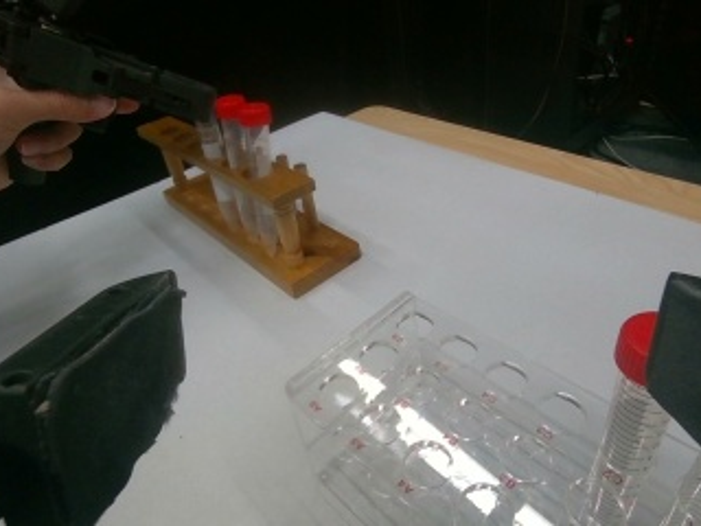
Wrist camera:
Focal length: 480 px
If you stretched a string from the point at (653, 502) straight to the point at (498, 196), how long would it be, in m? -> 0.320
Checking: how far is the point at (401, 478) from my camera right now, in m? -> 0.163
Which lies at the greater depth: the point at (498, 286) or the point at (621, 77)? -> point at (621, 77)
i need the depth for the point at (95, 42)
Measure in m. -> 0.342
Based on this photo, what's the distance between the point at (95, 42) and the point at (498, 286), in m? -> 0.334
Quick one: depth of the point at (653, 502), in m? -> 0.143
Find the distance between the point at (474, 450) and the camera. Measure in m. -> 0.167
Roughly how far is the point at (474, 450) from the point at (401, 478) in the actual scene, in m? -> 0.028
